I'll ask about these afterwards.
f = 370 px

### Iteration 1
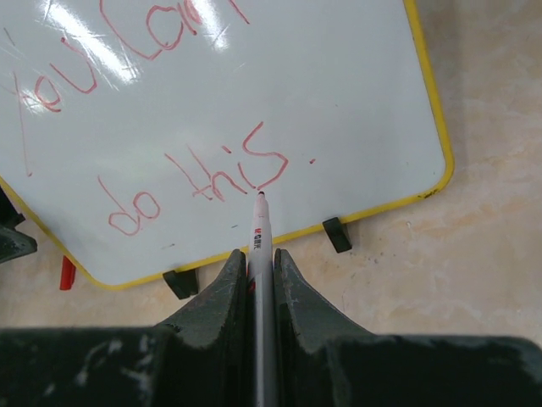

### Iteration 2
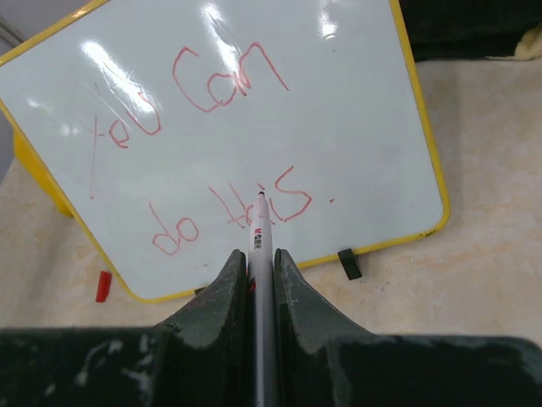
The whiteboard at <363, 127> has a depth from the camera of 288 millimetres.
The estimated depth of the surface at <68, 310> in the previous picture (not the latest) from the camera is 426 millimetres.
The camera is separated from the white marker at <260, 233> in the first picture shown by 156 millimetres.
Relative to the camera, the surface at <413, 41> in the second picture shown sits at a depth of 417 millimetres.
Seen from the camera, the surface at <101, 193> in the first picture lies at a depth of 309 millimetres.
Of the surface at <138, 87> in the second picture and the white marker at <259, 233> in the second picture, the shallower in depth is the white marker at <259, 233> in the second picture.
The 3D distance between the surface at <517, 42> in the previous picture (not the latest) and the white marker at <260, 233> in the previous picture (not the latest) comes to 304 millimetres.
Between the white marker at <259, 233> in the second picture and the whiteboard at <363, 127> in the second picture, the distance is 171 millimetres.
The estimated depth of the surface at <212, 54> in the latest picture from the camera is 285 millimetres.
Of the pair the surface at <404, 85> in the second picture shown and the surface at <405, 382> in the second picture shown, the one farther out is the surface at <404, 85> in the second picture shown.
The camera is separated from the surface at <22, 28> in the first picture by 243 millimetres.
